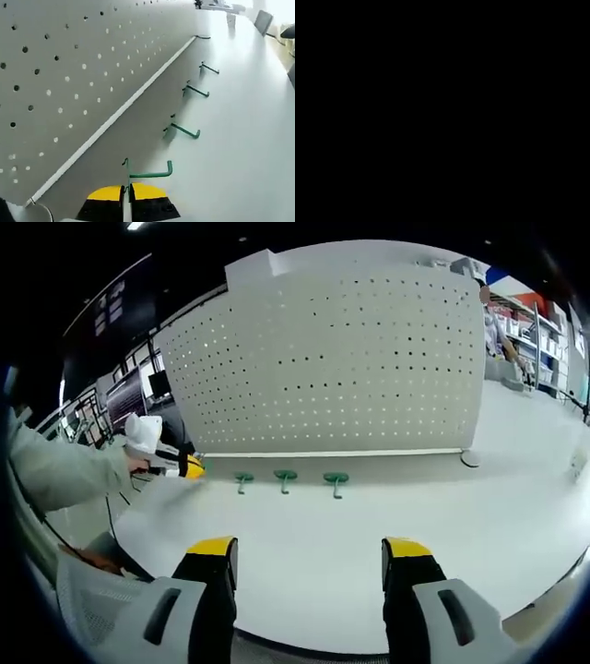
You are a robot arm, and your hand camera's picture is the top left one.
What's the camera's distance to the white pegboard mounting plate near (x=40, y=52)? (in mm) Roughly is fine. 100mm
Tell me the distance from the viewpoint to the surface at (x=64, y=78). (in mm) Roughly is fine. 133mm
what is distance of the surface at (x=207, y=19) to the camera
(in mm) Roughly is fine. 824mm
